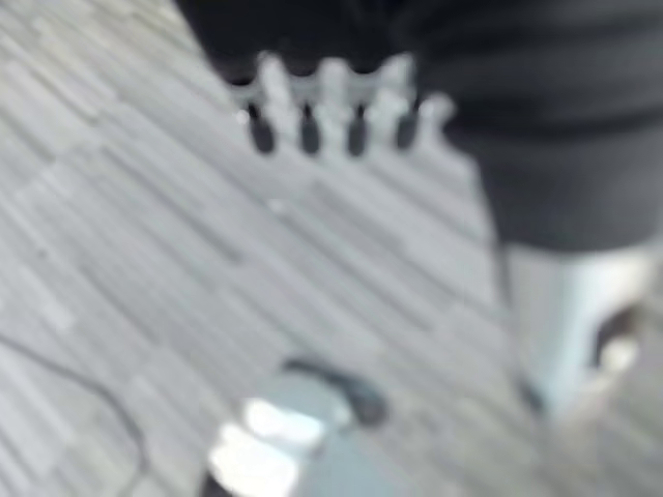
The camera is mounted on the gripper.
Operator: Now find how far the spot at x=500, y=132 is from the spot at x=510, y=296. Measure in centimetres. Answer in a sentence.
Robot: It's about 8 centimeters.
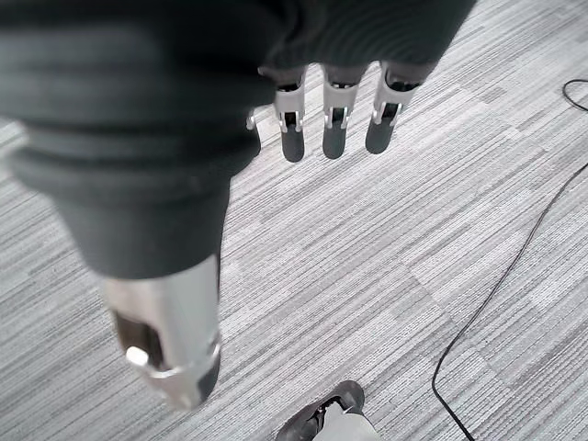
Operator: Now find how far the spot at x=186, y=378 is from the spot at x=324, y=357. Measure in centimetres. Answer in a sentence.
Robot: It's about 52 centimeters.
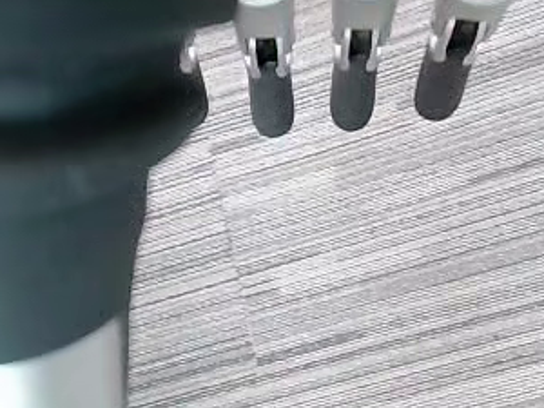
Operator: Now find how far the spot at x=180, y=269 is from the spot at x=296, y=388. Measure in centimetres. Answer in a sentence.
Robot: It's about 18 centimeters.
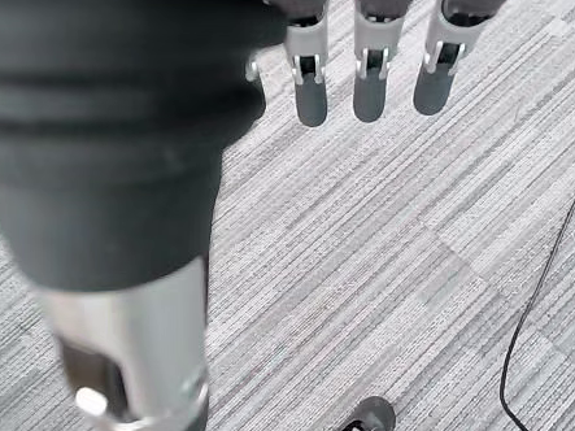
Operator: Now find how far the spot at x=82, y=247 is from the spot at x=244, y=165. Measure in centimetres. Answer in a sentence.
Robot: It's about 62 centimeters.
